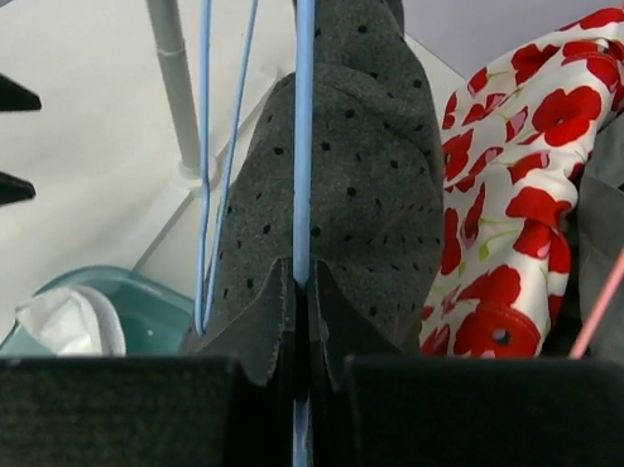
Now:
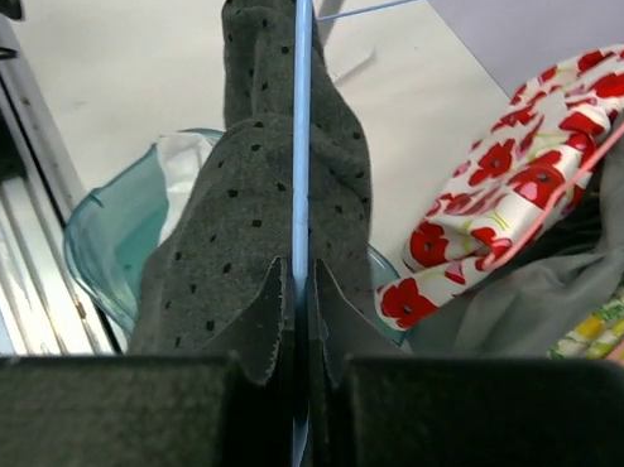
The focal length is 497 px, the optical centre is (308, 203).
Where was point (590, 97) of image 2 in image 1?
[534, 147]
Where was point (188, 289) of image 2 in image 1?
moved
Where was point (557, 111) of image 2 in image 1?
[494, 176]
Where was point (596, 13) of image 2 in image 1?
out of view
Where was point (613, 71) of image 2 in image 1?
[560, 85]
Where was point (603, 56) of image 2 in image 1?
[541, 52]
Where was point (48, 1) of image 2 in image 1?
out of view
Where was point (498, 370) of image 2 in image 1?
on the gripper
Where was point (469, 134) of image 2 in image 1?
hidden
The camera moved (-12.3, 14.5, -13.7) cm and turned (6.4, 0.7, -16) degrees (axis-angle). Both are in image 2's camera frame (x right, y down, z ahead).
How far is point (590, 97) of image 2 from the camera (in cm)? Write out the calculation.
Same point in image 1: (534, 147)
Lens distortion: small
With the camera's turn undone = (534, 147) rotated by (-6.4, -0.7, 16) degrees = (526, 265)
Disparity in y = 265 - 97 = 168 px
Pixels from centre = 265 - 203 = 62 px
Depth = (focal length * move down - pixels from centre * move ahead) / disparity = (497 * 14.5 - 62 * (-13.7)) / 168 = (7206.5 - (-849.4)) / 168 = 8055.9 / 168 = 48.0 cm
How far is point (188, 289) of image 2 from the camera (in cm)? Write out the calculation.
Same point in image 1: it moved, so can't triangulate
Depth: about 18.3 cm
